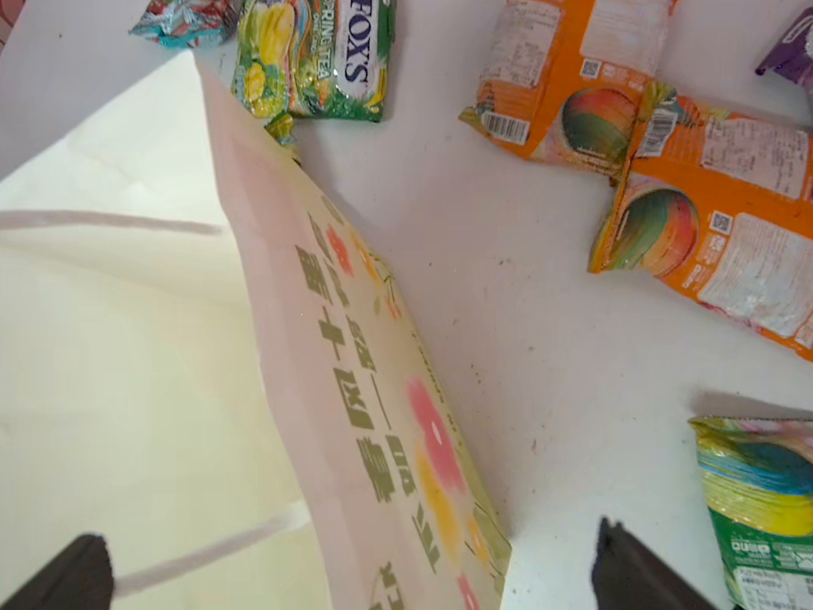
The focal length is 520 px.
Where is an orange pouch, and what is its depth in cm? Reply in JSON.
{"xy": [740, 212], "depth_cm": 32.0}
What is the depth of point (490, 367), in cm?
37.8
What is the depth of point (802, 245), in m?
0.315
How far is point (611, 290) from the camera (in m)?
0.366
